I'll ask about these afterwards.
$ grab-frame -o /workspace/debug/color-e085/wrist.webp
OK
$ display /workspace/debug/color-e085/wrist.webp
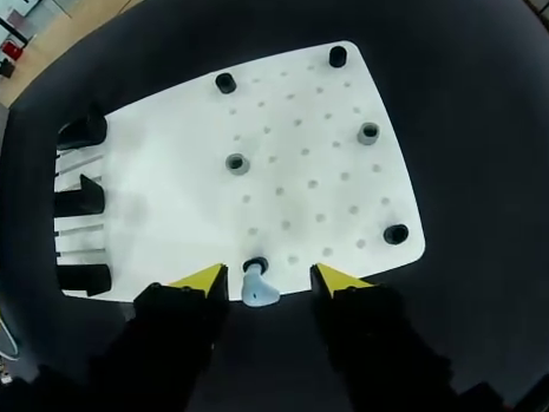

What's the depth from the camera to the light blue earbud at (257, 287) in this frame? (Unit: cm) Close to 11.2 centimetres.
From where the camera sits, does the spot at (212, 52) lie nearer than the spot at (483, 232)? No
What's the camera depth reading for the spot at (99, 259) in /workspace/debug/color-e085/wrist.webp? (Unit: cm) It's roughly 16.1 centimetres from the lens.
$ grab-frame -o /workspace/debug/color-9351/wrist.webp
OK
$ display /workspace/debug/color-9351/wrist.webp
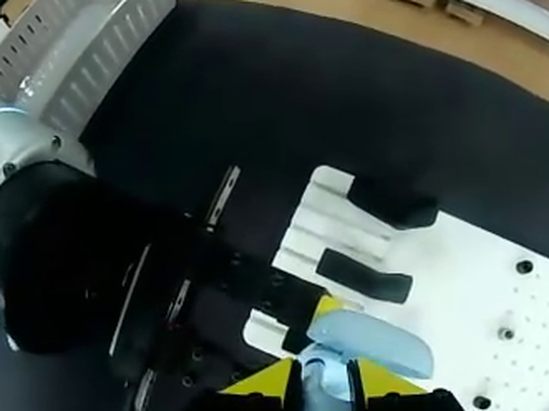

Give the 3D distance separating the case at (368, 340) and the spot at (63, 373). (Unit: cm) It's about 30.7 centimetres.
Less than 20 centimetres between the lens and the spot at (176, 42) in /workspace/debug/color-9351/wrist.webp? No
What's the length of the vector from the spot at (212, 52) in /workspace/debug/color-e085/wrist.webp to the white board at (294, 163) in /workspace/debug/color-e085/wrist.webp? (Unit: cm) 12.1 centimetres or so.
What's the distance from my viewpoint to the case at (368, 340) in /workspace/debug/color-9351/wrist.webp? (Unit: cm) Close to 11.1 centimetres.
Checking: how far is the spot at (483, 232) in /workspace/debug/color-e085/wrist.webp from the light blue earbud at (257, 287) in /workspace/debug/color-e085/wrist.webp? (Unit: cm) 15.5 centimetres
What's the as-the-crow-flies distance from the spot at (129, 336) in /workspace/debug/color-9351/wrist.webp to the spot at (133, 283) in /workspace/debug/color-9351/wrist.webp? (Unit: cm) About 2.4 centimetres.
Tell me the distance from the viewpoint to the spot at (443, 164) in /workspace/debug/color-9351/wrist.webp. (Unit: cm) Close to 28.5 centimetres.
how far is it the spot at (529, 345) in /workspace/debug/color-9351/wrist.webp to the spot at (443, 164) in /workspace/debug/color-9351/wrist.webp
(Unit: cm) ~17.8 centimetres
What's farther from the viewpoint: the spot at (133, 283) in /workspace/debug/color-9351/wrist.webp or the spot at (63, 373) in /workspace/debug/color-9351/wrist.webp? It would be the spot at (63, 373) in /workspace/debug/color-9351/wrist.webp.
